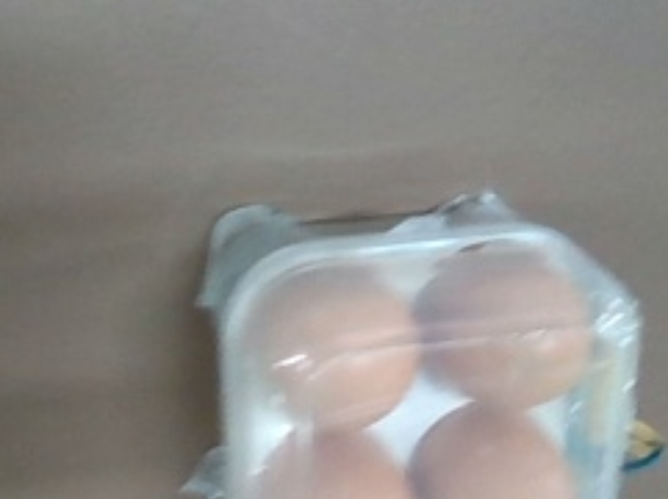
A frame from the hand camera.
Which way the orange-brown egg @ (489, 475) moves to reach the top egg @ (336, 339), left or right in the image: left.
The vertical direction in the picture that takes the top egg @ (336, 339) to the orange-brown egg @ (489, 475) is down.
